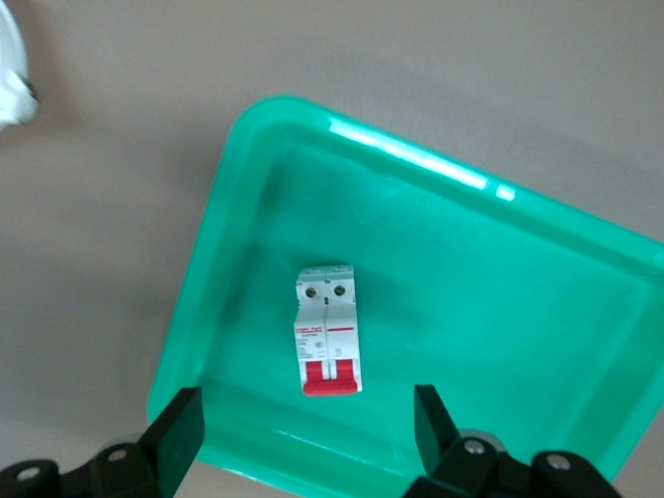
Operator: Which side of the image is free of the green tray at (498, 312), left or right?
Robot: left
Operator: Were the green tray at (498, 312) exchanged with an item placed at the very middle of the picture, in which direction, right or left, would the green tray at (498, 312) be carried?
Robot: left
